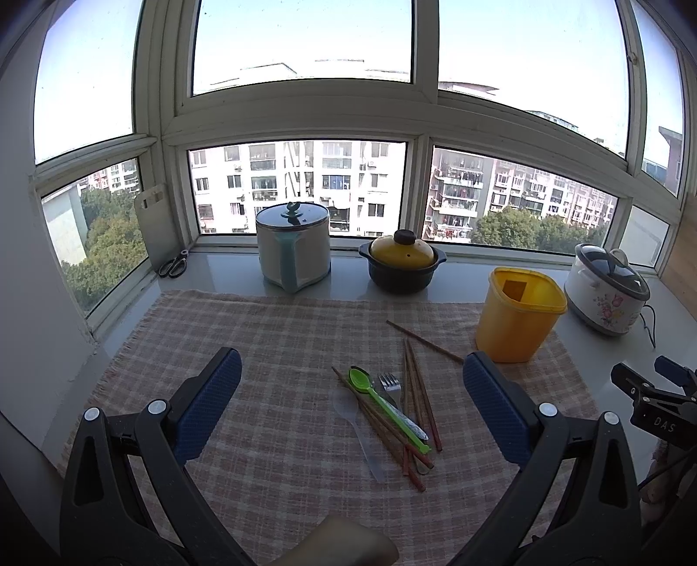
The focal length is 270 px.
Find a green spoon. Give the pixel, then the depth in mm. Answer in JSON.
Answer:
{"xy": [384, 403], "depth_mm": 383}

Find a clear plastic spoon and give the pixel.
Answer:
(347, 404)

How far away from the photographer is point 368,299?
64.2 centimetres

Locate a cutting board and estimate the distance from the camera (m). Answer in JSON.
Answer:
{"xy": [153, 222], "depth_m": 0.634}

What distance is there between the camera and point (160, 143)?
57.6 cm

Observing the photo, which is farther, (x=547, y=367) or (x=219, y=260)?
(x=219, y=260)

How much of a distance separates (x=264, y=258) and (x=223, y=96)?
1.554 feet

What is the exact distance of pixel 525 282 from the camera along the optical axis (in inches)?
17.32

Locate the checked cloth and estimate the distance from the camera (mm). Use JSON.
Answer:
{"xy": [270, 348], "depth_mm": 492}

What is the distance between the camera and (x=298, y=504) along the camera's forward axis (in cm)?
25.6

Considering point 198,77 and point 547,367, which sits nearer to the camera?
point 547,367

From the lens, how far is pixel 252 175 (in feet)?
2.42

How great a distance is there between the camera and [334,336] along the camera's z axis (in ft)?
1.76

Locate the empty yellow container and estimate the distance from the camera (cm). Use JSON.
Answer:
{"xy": [519, 314], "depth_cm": 37.1}

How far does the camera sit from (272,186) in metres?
0.75

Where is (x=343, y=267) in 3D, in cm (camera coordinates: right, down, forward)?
(-1.4, -4.0, 76.7)

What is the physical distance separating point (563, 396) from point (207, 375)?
61.0 cm

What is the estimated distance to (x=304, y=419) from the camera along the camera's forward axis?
372 millimetres

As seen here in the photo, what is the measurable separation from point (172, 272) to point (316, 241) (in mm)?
469

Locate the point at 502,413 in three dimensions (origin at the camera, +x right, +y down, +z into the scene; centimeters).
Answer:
(5.5, 4.7, 7.5)

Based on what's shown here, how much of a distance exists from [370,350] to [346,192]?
1.528ft

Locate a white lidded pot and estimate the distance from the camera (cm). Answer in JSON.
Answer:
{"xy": [293, 253], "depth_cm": 55.8}
